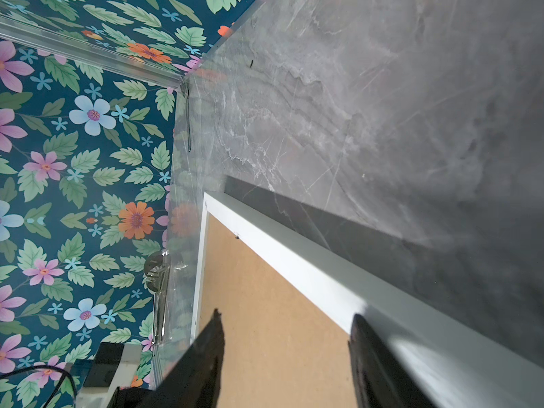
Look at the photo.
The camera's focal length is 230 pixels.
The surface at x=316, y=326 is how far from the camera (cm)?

12.5 centimeters

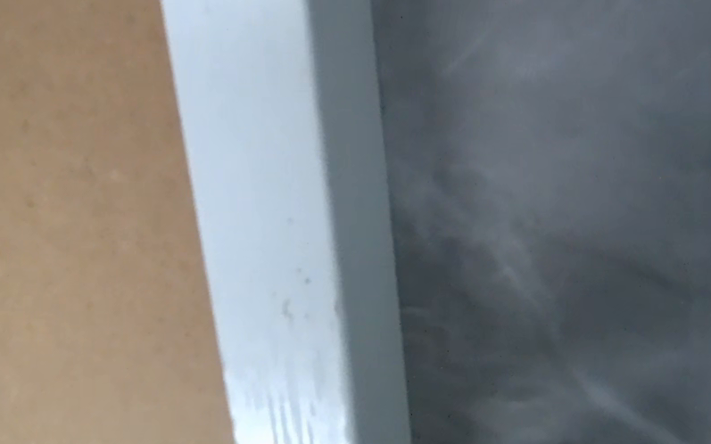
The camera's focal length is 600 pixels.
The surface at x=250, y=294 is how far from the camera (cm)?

7.1 centimeters

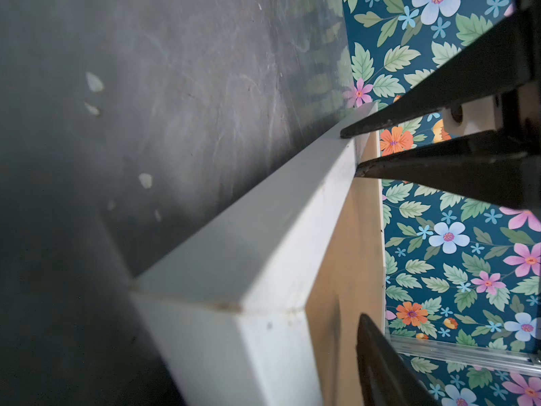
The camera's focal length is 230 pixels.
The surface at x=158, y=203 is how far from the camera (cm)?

7.9 centimeters

